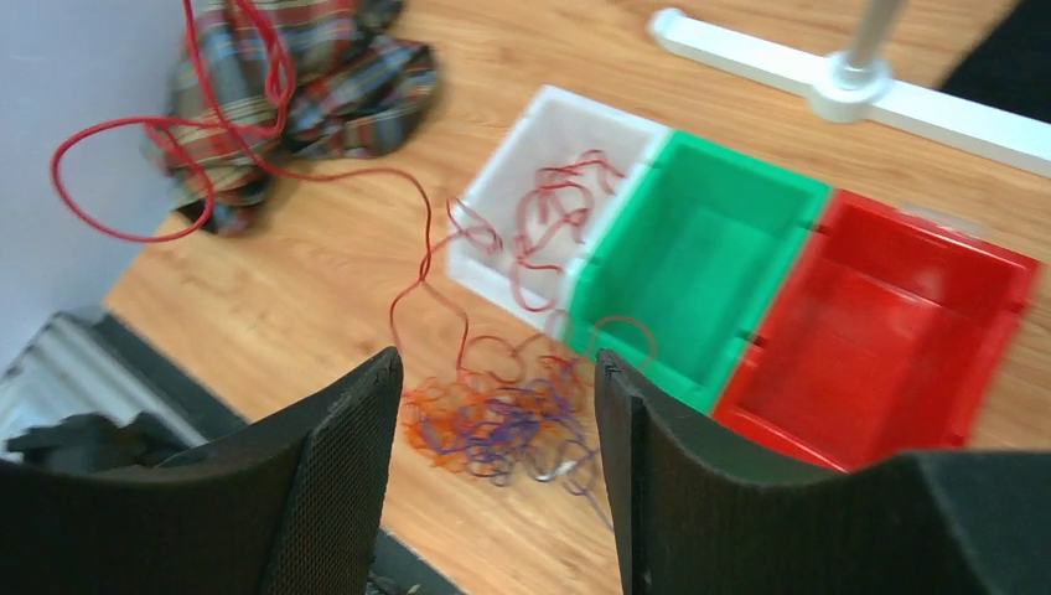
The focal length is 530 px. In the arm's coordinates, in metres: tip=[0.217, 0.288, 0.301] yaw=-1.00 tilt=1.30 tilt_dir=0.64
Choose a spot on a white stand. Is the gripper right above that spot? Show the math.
White stand: pixel (848, 86)
Spot straight below the gripper: (611, 470)
Offset right in the image ≈ 0.219 m
Offset up in the image ≈ 0.291 m
Image right, in the arm's axes = (cos(yaw), sin(yaw)) = (cos(-1.00), sin(-1.00)) = (0.540, -0.841)
Image up, in the arm's axes = (-sin(yaw), cos(yaw)) = (0.841, 0.540)
Move = offset right × image right + offset up × image up = 0.219 × (0.540, -0.841) + 0.291 × (0.841, 0.540) = (0.363, -0.027) m
New position = tip + move = (0.217, 0.288) + (0.363, -0.027) = (0.580, 0.261) m
Distance to move = √(0.363² + (-0.027)²) = 0.364 m
Lined up (within 0.02 m)? 0.364 ≥ 0.02, so no
